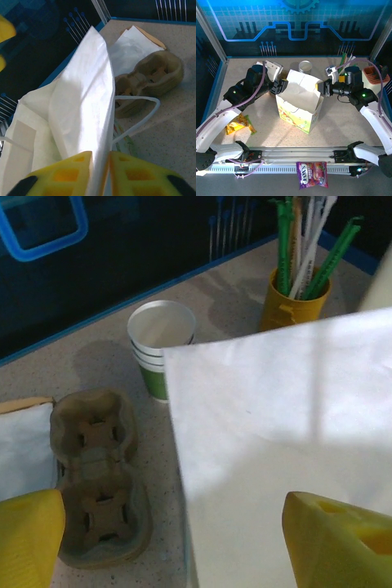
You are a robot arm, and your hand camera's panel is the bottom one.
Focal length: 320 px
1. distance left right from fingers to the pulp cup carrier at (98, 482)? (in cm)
8.5 cm to the left or so.
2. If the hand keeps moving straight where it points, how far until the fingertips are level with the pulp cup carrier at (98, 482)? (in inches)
It's 8.4 in.
